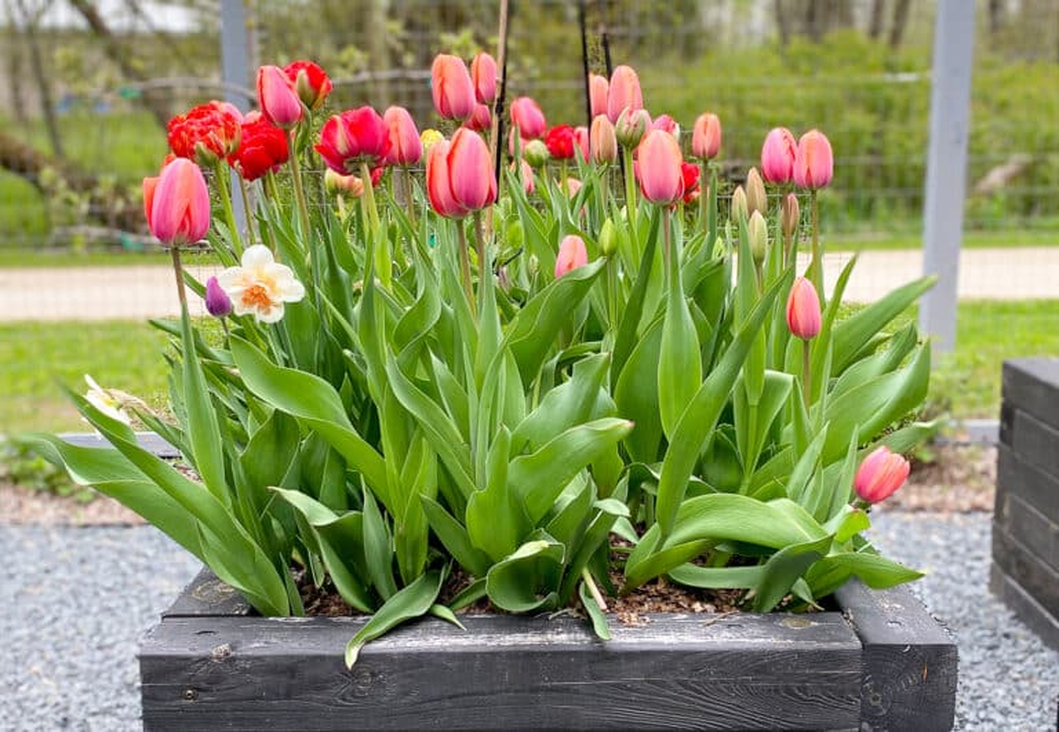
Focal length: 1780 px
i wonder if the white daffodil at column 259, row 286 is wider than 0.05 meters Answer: yes
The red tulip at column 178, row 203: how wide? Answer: 0.05 meters, roughly.
